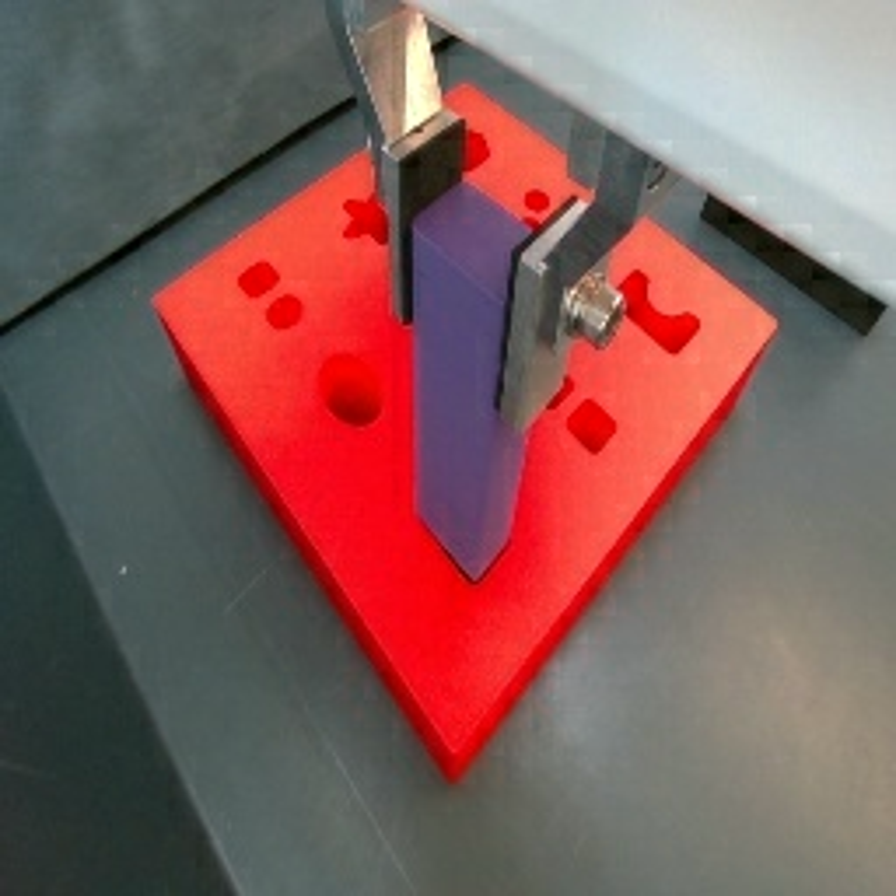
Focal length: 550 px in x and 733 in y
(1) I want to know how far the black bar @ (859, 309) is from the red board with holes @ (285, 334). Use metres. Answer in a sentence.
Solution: The black bar @ (859, 309) and the red board with holes @ (285, 334) sit about 0.339 meters from each other.
